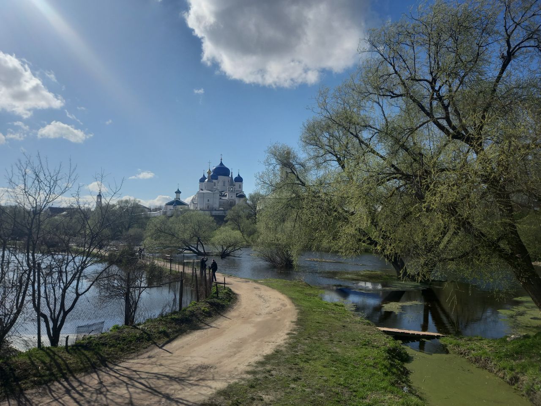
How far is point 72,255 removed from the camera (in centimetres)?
895

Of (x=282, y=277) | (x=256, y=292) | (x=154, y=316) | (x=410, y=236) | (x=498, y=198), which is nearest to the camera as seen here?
(x=498, y=198)

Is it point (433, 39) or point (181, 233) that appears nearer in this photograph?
point (433, 39)

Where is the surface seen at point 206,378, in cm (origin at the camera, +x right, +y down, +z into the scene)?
(-121, 331, 632)

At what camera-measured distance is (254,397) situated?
5680mm

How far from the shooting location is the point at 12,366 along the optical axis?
620cm

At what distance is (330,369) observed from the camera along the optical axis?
6.99m

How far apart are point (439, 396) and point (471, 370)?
217 cm

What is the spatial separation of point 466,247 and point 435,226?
5.34ft

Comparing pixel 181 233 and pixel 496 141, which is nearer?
pixel 496 141

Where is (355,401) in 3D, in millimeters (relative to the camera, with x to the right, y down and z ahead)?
(1449, 3383, 5695)

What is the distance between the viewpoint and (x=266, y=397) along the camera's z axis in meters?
5.68

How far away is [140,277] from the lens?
1238 cm

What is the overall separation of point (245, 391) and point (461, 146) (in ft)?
23.1

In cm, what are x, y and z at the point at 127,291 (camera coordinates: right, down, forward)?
(-451, 279, 1059)

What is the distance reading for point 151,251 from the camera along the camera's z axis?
18516 millimetres

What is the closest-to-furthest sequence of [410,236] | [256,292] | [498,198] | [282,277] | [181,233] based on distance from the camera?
[498,198]
[410,236]
[256,292]
[282,277]
[181,233]

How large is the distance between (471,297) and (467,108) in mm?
13221

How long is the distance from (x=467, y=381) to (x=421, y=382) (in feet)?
3.77

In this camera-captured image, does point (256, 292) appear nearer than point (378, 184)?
No

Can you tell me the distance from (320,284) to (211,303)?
1073 cm

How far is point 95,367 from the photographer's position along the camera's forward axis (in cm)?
665

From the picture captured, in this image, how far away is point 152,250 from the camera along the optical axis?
19.1 meters
